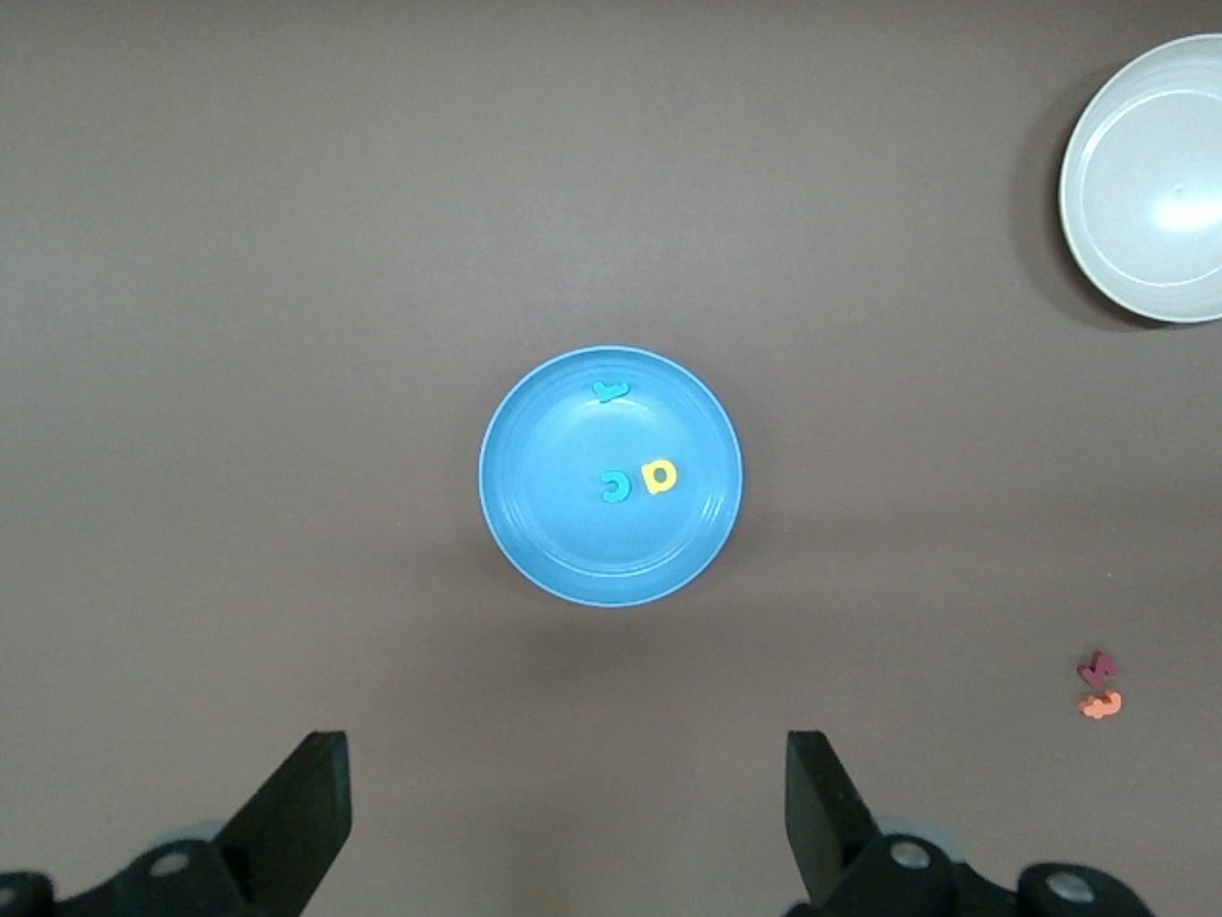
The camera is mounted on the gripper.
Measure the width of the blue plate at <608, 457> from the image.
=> My estimate is 19.5 centimetres.
